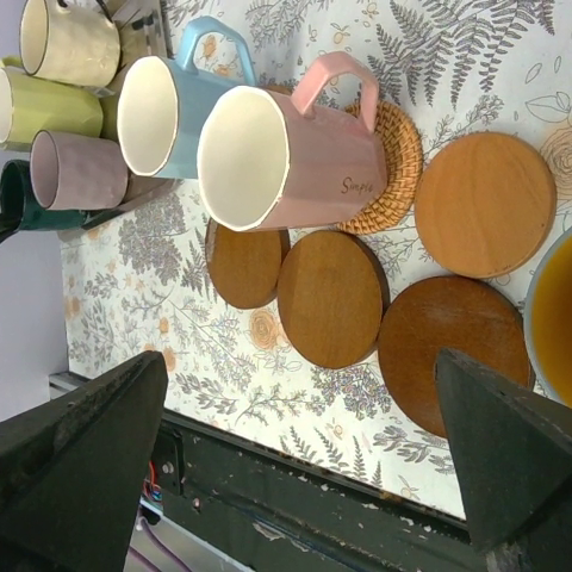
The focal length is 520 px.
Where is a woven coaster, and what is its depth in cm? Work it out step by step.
Pixel: (384, 213)
Edge pixels: (369, 232), (408, 116)
Apparent size = √((408 − 369)² + (232 − 116)²) = 122 px
Actual size ≈ 8.4 cm
Depth = focal length × actual size ÷ apparent size = 520 × 8.4 ÷ 122 = 35.8 cm
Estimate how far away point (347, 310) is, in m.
0.39
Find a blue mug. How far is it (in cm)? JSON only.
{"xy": [169, 94], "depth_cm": 36.2}
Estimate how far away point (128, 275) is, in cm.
65.1
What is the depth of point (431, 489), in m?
0.37
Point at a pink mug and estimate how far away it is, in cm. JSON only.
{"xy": [288, 155], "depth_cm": 27.2}
